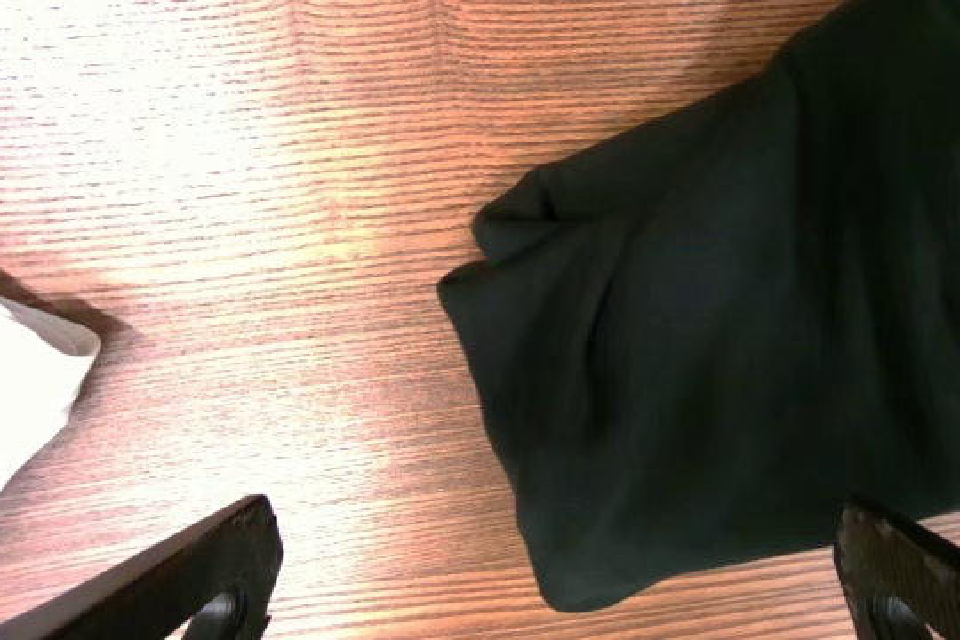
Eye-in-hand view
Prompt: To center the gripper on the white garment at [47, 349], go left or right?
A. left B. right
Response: A

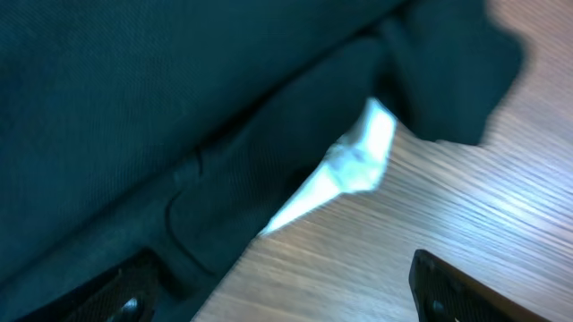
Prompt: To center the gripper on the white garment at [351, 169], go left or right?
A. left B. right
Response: B

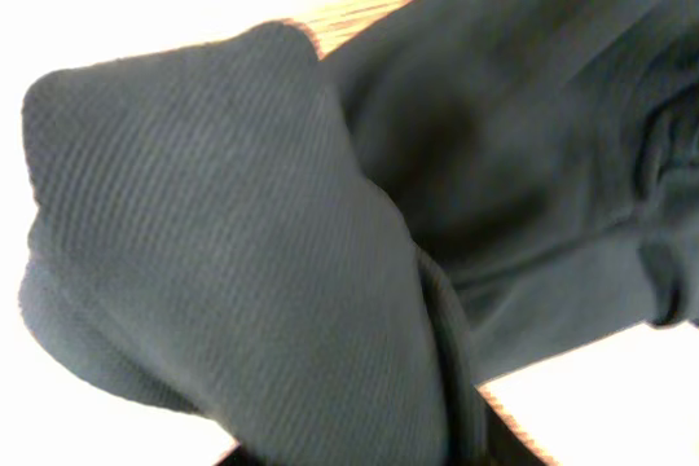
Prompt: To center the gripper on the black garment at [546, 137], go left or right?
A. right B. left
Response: A

